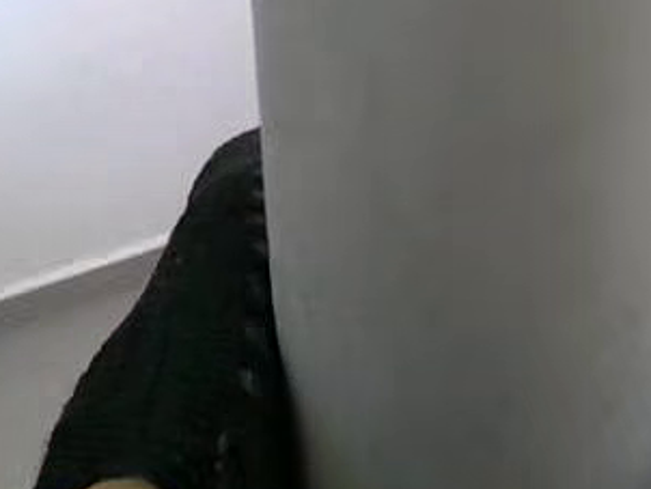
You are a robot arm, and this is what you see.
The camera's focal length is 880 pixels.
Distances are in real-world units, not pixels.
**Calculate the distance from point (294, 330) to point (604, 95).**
The distance is about 2.6 cm.

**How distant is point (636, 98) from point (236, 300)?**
Roughly 3.1 cm.

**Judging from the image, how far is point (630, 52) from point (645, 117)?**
I'd say 0.4 cm.

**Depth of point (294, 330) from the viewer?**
6.2 cm from the camera.

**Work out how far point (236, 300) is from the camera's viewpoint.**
6.4 cm, roughly.

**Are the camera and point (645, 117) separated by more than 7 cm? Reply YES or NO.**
NO

